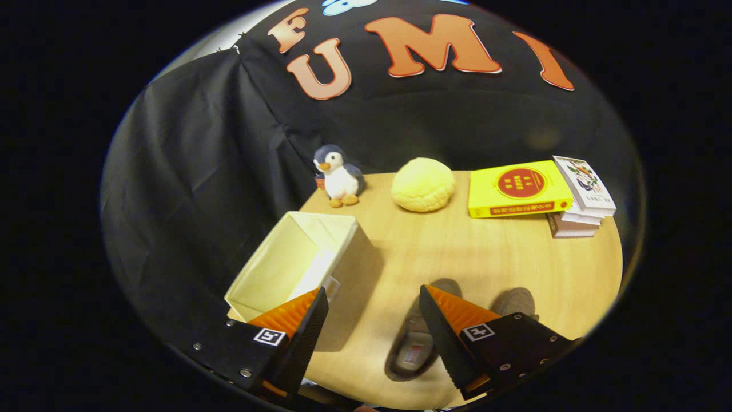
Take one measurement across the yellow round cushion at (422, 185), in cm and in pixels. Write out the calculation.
Actual span ~ 15.5 cm
Edges: (393, 178), (453, 193)
Span in the image = sqrt((453 - 393)**2 + (193 - 178)**2) = 62 px
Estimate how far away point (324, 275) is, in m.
0.225
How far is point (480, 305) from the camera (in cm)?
25.9
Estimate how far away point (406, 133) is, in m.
0.622
